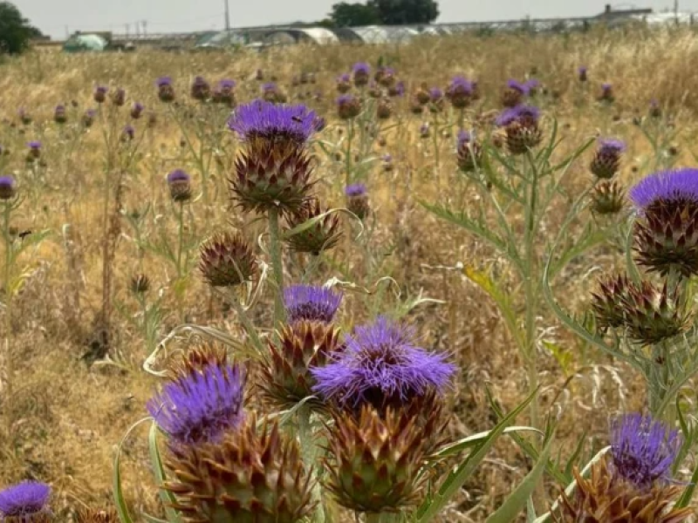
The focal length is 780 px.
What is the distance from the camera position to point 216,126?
484 cm

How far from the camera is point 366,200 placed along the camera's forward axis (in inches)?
125

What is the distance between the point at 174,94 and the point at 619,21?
16.3 meters

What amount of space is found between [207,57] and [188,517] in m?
14.4

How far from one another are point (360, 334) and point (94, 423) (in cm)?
237

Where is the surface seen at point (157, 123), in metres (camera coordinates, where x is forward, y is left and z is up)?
(7.86, 1.94, 1.40)

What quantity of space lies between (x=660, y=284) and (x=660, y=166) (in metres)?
2.72

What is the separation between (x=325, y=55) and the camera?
14.5 m

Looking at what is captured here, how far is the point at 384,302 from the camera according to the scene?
3.66 meters

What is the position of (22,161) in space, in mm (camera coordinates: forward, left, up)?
(6812, 2866, 876)

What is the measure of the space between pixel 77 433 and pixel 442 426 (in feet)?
8.00

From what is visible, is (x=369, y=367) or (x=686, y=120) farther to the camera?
(x=686, y=120)

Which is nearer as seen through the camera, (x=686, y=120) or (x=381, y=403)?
(x=381, y=403)

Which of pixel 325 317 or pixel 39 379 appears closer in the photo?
pixel 325 317

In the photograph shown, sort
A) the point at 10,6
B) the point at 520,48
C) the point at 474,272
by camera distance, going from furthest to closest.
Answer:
the point at 10,6, the point at 520,48, the point at 474,272

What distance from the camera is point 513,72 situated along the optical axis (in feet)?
35.9

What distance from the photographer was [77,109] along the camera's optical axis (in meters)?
7.77

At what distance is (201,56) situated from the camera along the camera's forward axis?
15.1 m

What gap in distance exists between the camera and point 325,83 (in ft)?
39.2

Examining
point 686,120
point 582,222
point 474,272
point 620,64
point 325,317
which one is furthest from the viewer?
point 620,64

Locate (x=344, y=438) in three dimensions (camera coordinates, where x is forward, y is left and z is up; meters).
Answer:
(0.96, 0.01, -0.22)

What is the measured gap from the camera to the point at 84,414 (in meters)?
3.23

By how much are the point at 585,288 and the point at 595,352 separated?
619 millimetres
